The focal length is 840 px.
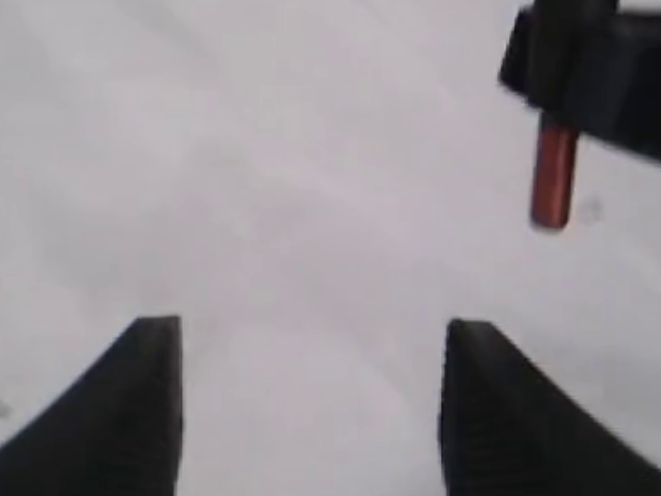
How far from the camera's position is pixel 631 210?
0.69m

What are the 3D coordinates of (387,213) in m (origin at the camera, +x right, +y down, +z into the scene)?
(0.040, -0.024, 0.585)

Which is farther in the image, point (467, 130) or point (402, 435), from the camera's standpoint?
point (467, 130)

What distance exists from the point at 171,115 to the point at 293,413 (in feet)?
0.71

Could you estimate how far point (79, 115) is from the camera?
20.42 inches

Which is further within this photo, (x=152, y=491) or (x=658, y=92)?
(x=658, y=92)

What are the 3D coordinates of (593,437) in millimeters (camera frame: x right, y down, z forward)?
(27, 19, 89)

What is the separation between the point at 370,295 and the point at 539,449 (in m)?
0.45

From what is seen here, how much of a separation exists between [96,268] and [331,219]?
0.547ft

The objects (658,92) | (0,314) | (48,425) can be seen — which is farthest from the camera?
(0,314)

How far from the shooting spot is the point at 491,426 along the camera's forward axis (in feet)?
0.32

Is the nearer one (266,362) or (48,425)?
(48,425)

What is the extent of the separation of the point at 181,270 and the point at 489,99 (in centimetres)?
34.5

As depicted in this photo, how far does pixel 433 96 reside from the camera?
0.70 meters

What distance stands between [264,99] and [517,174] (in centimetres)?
22.0

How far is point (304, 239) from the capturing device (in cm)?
53.4

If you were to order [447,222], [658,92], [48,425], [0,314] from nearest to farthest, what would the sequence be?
[48,425] < [658,92] < [0,314] < [447,222]

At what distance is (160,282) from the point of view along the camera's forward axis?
1.528 feet

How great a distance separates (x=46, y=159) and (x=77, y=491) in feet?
1.45

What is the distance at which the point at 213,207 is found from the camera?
1.698 feet

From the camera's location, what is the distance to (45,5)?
568mm

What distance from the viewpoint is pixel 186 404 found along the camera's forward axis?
42.8 cm

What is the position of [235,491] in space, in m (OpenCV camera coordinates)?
(-0.045, 0.114, 0.414)
